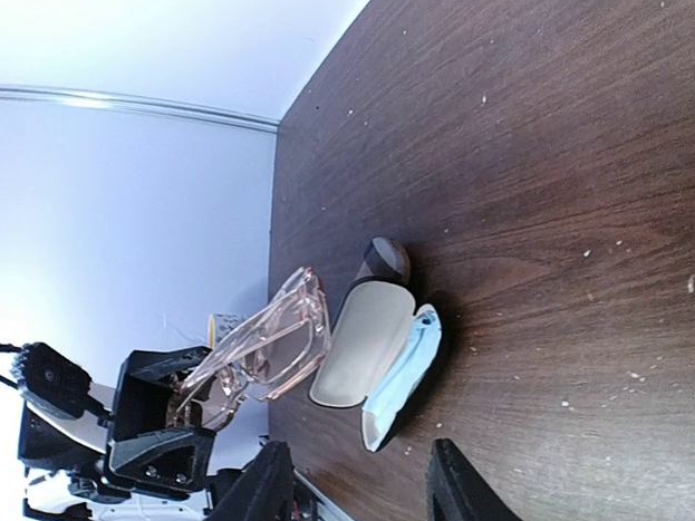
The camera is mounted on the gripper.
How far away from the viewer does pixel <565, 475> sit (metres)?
0.178 m

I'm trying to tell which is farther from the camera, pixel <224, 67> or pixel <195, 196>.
Pixel <195, 196>

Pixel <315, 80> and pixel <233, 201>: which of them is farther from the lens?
Pixel <233, 201>

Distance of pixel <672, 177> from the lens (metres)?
0.141 m

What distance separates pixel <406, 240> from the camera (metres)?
0.355 m

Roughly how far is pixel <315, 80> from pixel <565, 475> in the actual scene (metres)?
0.683 m

